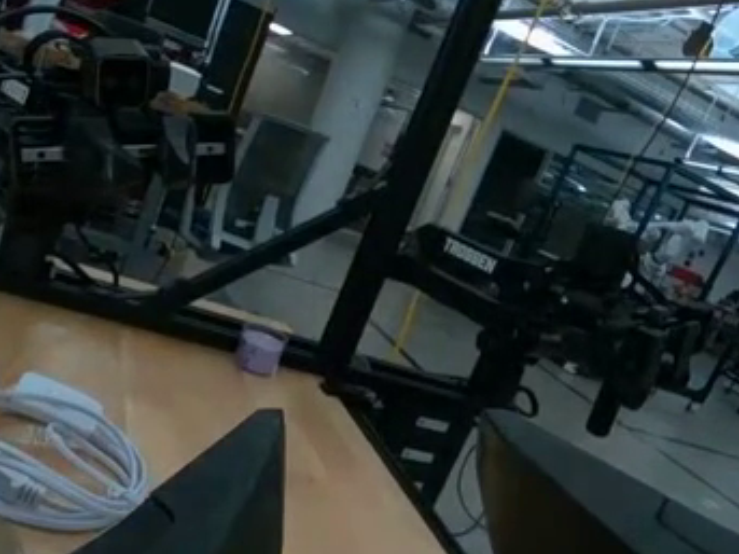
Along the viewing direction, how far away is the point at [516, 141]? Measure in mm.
I'd say 4934 millimetres.

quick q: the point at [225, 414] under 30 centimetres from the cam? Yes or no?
no

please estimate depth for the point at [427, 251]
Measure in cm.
Somewhere near 95.6 centimetres.

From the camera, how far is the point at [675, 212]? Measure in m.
The point at [675, 212] sits about 4.927 metres away.

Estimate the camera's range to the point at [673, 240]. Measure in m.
It's about 4.822 metres away.

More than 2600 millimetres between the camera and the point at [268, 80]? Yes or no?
yes

